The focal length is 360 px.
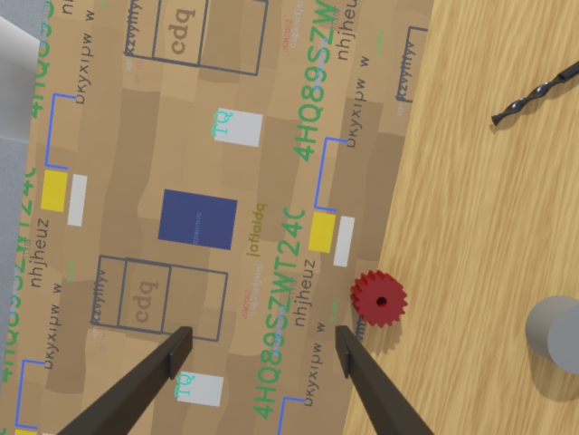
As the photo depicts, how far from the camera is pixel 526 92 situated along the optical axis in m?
0.233

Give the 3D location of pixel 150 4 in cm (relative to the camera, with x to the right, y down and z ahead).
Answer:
(-8.7, -13.3, 22.7)

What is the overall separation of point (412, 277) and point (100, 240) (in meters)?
0.206

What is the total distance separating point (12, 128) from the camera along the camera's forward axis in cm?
28.3

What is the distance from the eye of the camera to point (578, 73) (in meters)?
0.227

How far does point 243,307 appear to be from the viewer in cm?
24.0

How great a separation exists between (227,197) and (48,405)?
184 millimetres

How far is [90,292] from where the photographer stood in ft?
0.779

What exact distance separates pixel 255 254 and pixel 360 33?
15.6cm

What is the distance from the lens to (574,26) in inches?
9.09

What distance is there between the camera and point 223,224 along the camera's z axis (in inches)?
9.29

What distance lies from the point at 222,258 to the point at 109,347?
0.313 feet

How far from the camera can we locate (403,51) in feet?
0.757

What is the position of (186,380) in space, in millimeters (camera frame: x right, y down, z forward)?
(-69, 109, 242)
